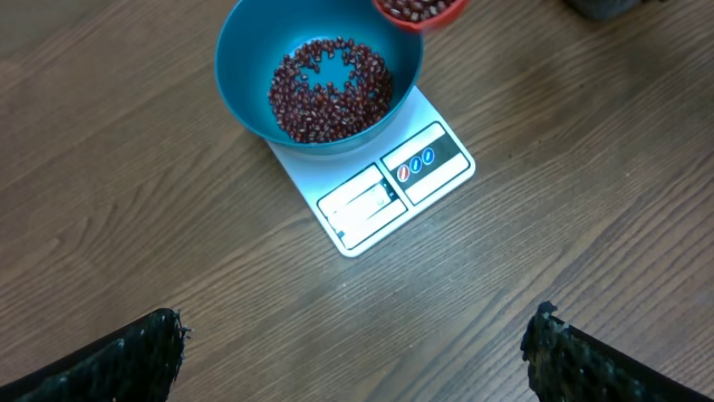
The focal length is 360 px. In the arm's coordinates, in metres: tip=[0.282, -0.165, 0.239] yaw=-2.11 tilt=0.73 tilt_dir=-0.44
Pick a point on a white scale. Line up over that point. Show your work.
White scale: at (370, 185)
Going straight down, the gripper lands at: (380, 310)
Error right in the picture ≈ -0.007 m
Error up in the picture ≈ 0.113 m
Picture right, in the arm's axes = (cos(yaw), sin(yaw)) = (cos(-2.11), sin(-2.11)) = (-0.513, -0.858)
Picture up, in the arm's axes = (-sin(yaw), cos(yaw)) = (0.858, -0.513)
Move = error right × picture right + error up × picture up = -0.007 × (-0.513, -0.858) + 0.113 × (0.858, -0.513) = (0.101, -0.052) m
Target = tip + move = (0.282, -0.165) + (0.101, -0.052) = (0.383, -0.217) m
Distance to move = √(0.101² + (-0.052)²) = 0.114 m
Lined up already (within 0.02 m)? 0.114 ≥ 0.02, so no
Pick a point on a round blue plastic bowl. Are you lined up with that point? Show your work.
Round blue plastic bowl: at (269, 27)
Going straight down, the gripper lands at: (380, 310)
Error right in the picture ≈ -0.098 m
Error up in the picture ≈ 0.251 m
Picture right, in the arm's axes = (cos(yaw), sin(yaw)) = (cos(-2.11), sin(-2.11)) = (-0.513, -0.858)
Picture up, in the arm's axes = (-sin(yaw), cos(yaw)) = (0.858, -0.513)
Move = error right × picture right + error up × picture up = -0.098 × (-0.513, -0.858) + 0.251 × (0.858, -0.513) = (0.266, -0.045) m
Target = tip + move = (0.282, -0.165) + (0.266, -0.045) = (0.548, -0.210) m
Distance to move = √(0.266² + (-0.045)²) = 0.270 m
Lined up (within 0.02 m)? 0.270 ≥ 0.02, so no
